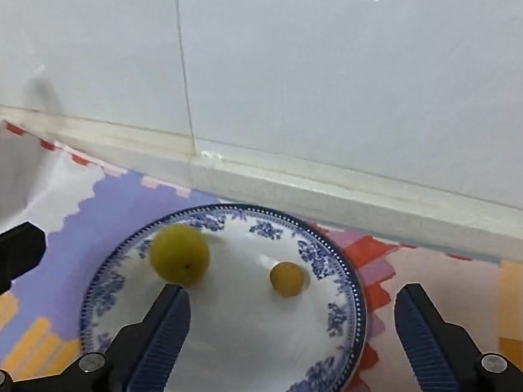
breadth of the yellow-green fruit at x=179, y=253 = 1.9 inches
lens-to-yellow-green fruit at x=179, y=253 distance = 10.3 inches
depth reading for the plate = 9.3 inches
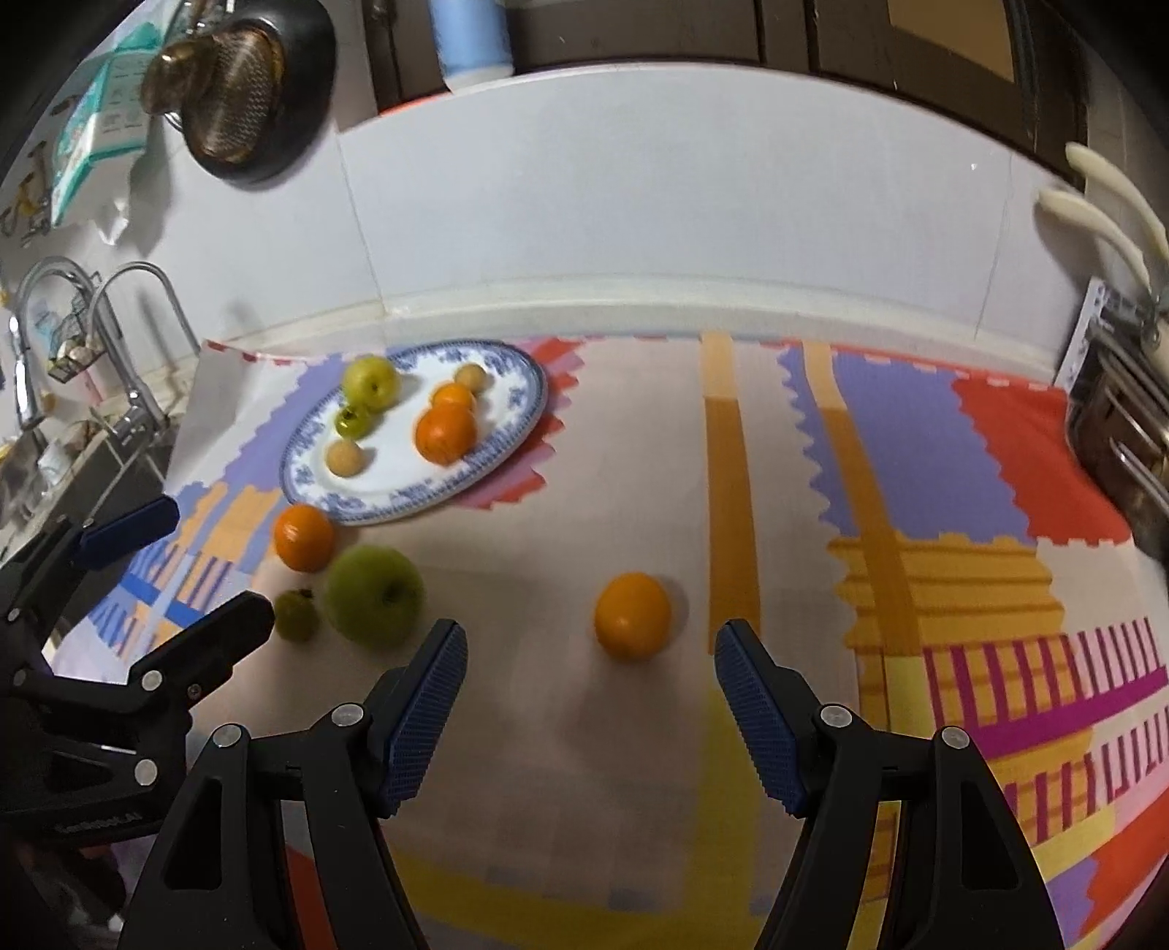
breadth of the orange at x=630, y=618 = 1.2 inches
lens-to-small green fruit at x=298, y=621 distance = 7.6 inches
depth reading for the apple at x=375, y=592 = 6.9 inches
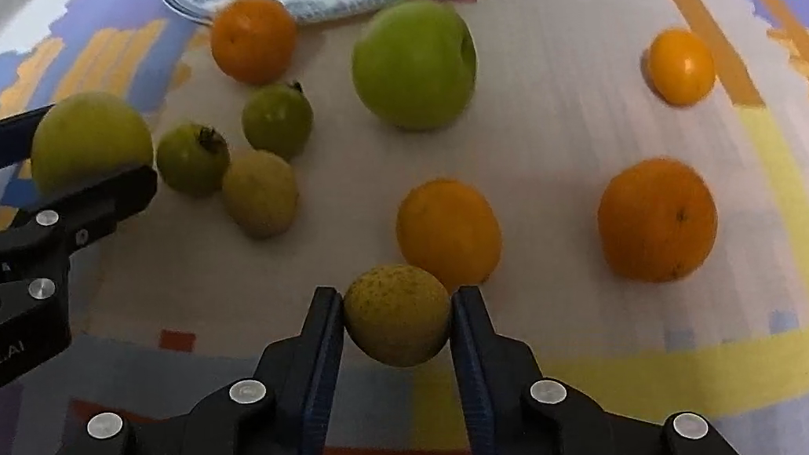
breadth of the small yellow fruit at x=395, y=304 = 1.0 inches
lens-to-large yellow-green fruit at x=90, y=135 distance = 5.5 inches
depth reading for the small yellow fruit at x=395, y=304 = 4.2 inches
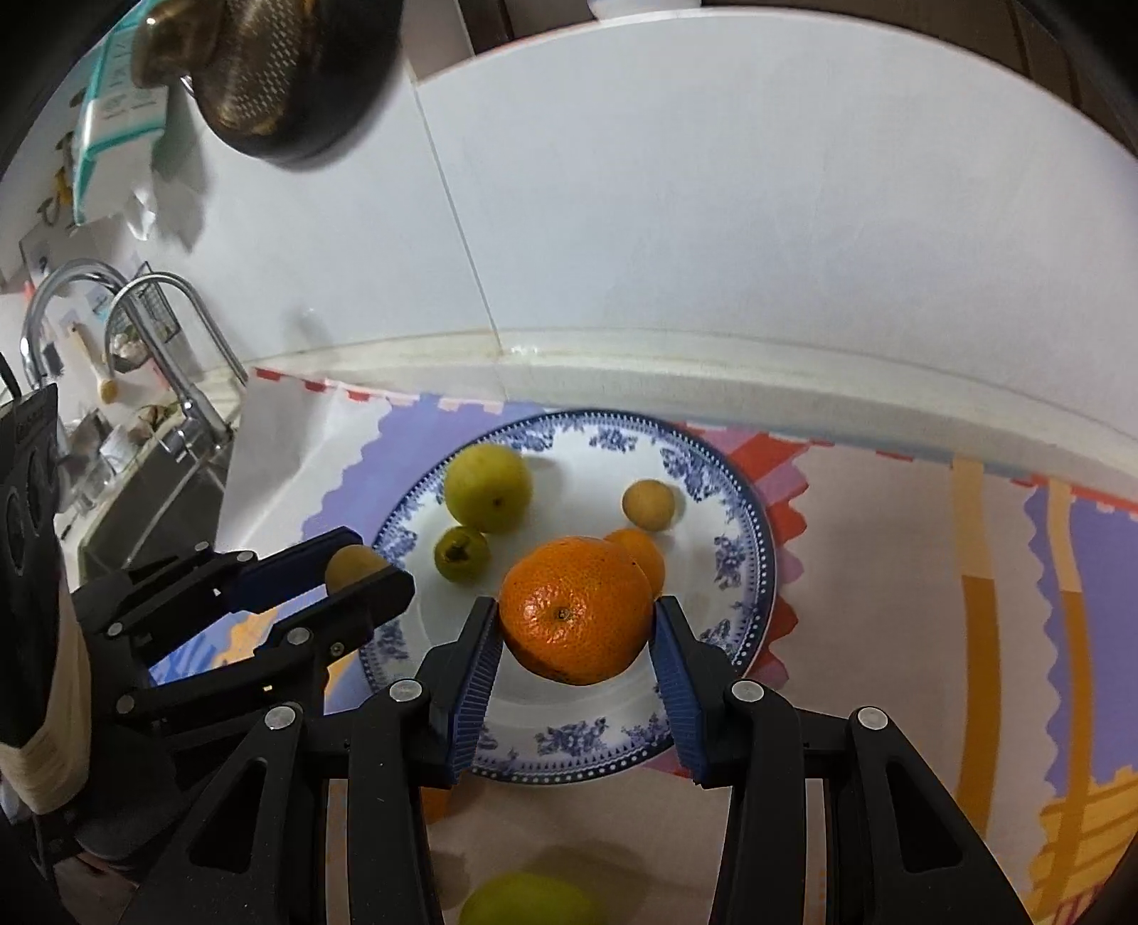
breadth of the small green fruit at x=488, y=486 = 1.8 inches
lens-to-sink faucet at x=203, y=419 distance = 17.4 inches
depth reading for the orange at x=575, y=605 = 4.0 inches
